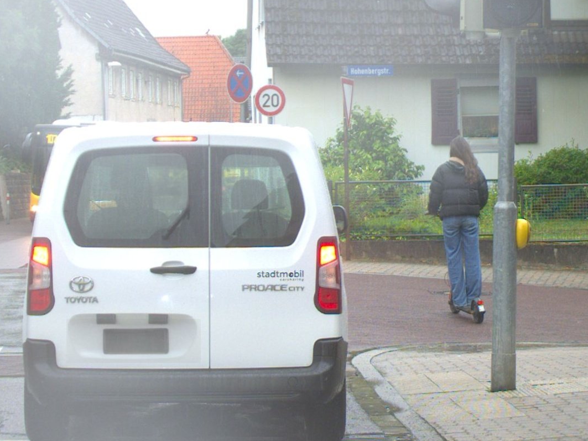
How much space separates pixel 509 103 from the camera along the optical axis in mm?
36923

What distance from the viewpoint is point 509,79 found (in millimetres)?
36625

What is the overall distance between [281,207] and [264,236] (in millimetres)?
176

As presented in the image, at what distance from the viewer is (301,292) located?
1002 centimetres

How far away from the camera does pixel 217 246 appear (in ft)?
32.7

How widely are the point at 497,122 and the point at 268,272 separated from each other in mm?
27343

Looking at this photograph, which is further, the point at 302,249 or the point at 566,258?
the point at 566,258

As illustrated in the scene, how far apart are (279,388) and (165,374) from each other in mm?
604

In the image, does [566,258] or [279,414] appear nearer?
[279,414]

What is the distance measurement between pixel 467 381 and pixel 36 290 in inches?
174

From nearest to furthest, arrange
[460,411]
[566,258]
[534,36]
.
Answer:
[460,411]
[566,258]
[534,36]

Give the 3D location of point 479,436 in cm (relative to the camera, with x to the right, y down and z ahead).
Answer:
(105, 122, 1077)

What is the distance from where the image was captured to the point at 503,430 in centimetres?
1102

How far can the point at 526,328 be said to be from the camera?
62.8 ft

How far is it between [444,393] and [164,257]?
139 inches

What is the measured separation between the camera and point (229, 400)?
9985mm

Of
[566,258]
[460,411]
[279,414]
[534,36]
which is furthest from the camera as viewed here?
[534,36]

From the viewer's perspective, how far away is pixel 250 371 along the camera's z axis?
32.8 feet

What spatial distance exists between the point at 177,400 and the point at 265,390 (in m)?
0.46

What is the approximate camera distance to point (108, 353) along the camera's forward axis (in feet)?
32.7

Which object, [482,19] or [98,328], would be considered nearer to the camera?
[98,328]

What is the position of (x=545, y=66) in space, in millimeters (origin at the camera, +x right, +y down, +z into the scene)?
(4806, -2918, 36207)

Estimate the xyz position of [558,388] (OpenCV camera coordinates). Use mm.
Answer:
(1800, 1136, 12914)
